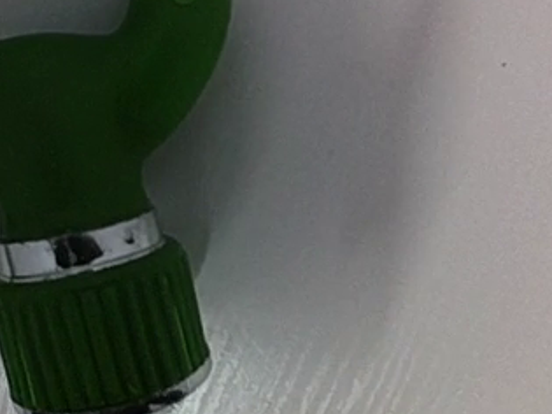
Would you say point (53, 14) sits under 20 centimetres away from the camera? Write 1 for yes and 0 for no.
1
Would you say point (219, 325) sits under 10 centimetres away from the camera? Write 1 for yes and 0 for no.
0
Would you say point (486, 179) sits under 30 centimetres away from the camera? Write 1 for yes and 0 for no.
1
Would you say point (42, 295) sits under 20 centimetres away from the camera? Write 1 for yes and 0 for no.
1
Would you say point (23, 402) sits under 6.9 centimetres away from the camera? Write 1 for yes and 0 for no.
0
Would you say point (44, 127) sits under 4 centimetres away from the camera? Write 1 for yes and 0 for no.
0
